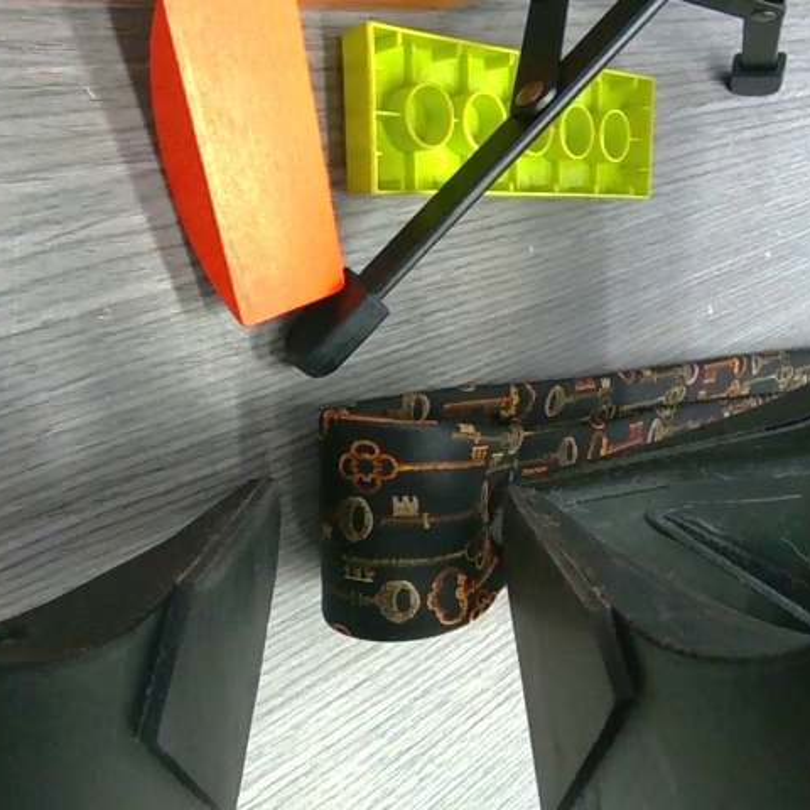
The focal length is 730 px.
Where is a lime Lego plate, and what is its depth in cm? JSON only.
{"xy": [427, 83], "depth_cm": 14.9}
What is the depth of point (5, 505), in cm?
12.3
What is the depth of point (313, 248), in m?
0.137
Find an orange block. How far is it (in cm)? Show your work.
Position in the image: (233, 102)
Endpoints: (166, 169), (320, 142)
Size in the image = √((320 − 166)² + (169 − 142)²) = 156 px
True size ≈ 2.7 cm
Depth = focal length × true size / size in the image = 730 × 2.7 / 156 = 12.6 cm
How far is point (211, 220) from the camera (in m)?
0.124
